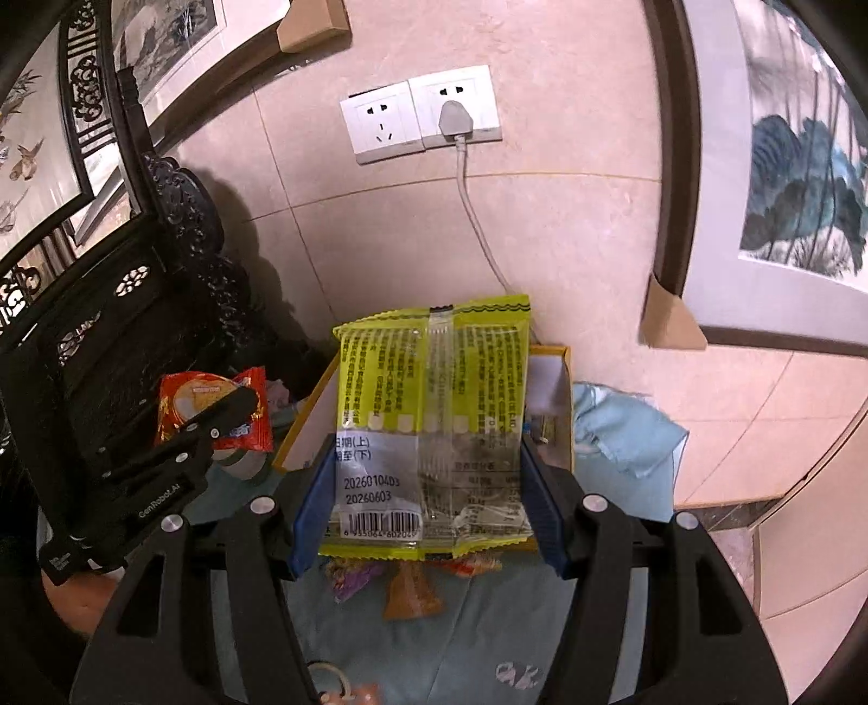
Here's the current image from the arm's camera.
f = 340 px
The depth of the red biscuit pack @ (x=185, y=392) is 16.3cm.
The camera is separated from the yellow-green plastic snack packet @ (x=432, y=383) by 10.7cm.
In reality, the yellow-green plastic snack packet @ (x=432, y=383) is 6.0cm wide.
